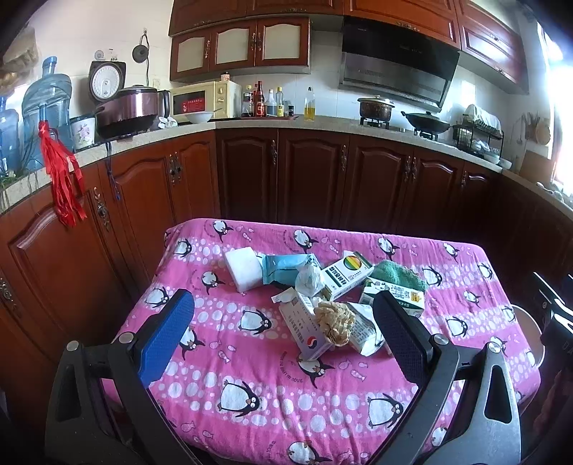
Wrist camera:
Is the white foam block near (x=242, y=269) found to the left or right of the rainbow circle near (x=352, y=262) in this wrist-cam image? Answer: left
Is the width of the white foam block near (x=242, y=269) under 34 millimeters? True or false? Answer: false
Please state how far the torn paper box near (x=304, y=329) has to travel left/right, up/down and forward/back, in directions relative to the camera, to get to the white foam block near (x=242, y=269). Answer: 107 millimeters left; 73 millimeters up; 107 millimeters forward
